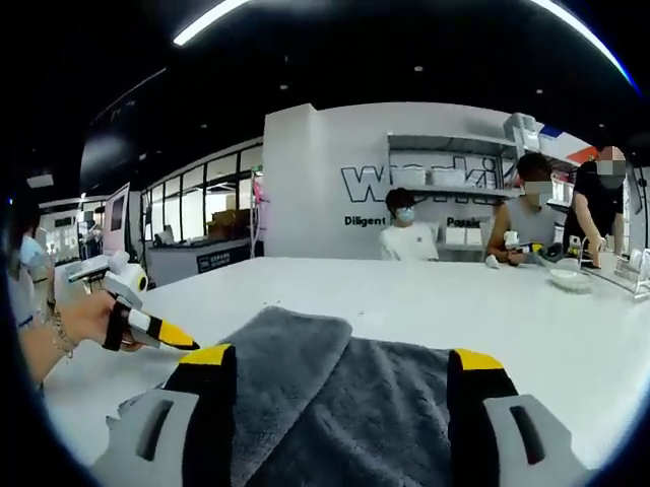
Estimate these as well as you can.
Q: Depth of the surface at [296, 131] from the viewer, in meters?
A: 2.463 m
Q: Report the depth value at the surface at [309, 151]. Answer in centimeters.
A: 248.0 cm
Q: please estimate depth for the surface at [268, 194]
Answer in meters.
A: 2.677 m
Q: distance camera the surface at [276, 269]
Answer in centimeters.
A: 86.7 cm
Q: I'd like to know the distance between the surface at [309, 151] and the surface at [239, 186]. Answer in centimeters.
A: 179.0 cm
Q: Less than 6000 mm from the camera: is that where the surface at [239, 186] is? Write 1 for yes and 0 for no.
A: 1
